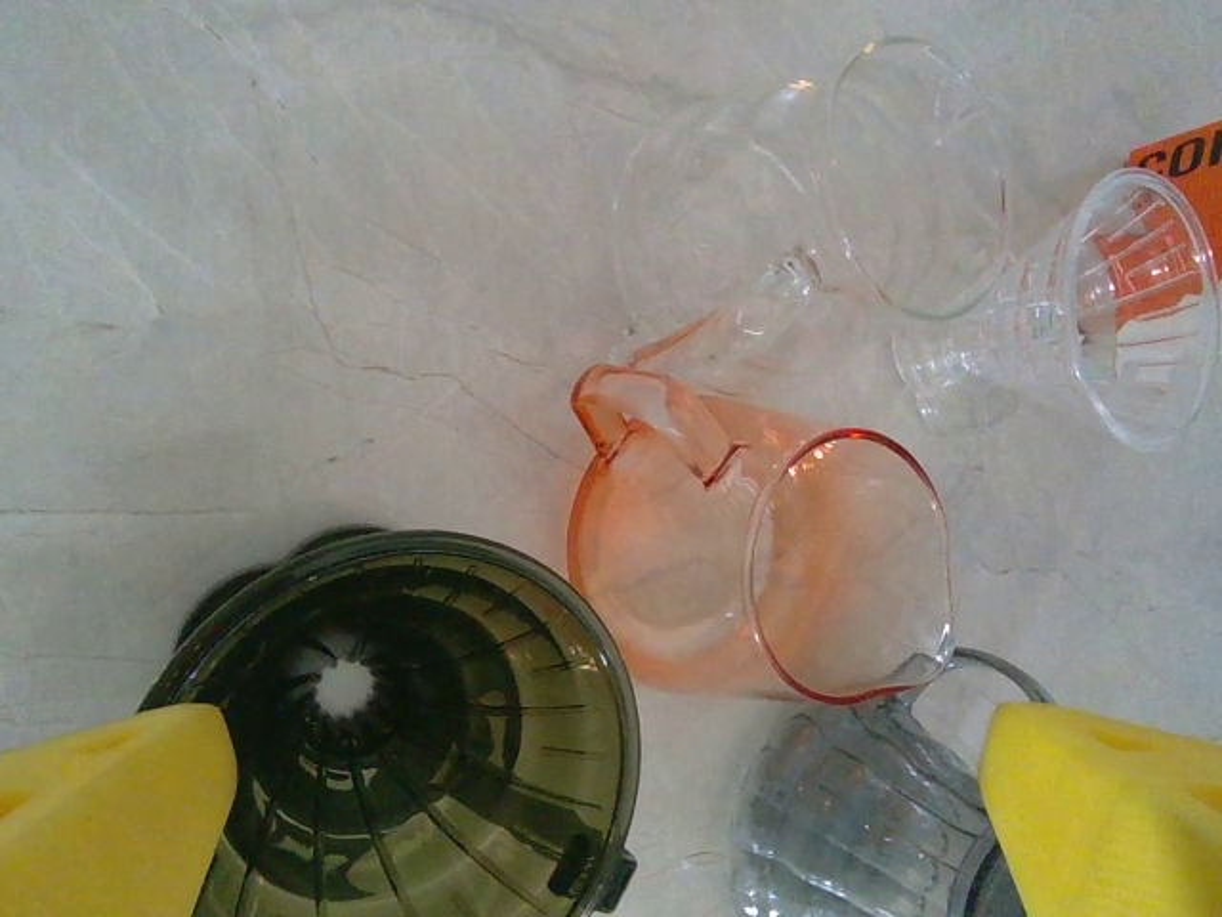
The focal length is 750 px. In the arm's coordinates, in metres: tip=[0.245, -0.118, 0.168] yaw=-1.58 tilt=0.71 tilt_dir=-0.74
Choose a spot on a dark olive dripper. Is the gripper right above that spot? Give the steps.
Dark olive dripper: at (411, 736)
Going straight down, the gripper lands at: (378, 620)
Offset right in the picture ~ 0.013 m
Offset up in the picture ~ -0.036 m
Picture right, in the arm's axes = (cos(yaw), sin(yaw)) = (cos(-1.58), sin(-1.58)) = (-0.009, -1.000)
Picture up, in the arm's axes = (-sin(yaw), cos(yaw)) = (1.000, -0.009)
Move = offset right * picture right + offset up * picture up = 0.013 * (-0.009, -1.000) + (-0.036) * (1.000, -0.009) = (-0.036, -0.013) m
Target = tip + move = (0.245, -0.118) + (-0.036, -0.013) = (0.209, -0.131) m
Length of the move = sqrt((-0.036)**2 + (-0.013)**2) = 0.038 m
Lined up (within 0.02 m)? 0.038 >= 0.02, so no
